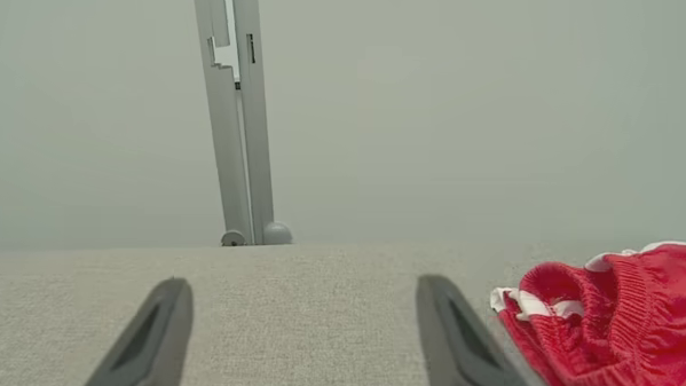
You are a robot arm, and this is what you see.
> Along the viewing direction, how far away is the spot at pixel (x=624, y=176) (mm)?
810 millimeters
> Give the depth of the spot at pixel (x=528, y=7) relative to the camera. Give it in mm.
729 millimeters
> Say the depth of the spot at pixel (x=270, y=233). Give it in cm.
82.8 centimeters
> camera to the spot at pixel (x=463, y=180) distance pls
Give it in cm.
80.8 centimeters
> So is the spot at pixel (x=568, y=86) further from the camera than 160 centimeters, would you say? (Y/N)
N
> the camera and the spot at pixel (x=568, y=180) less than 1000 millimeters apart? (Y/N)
Y
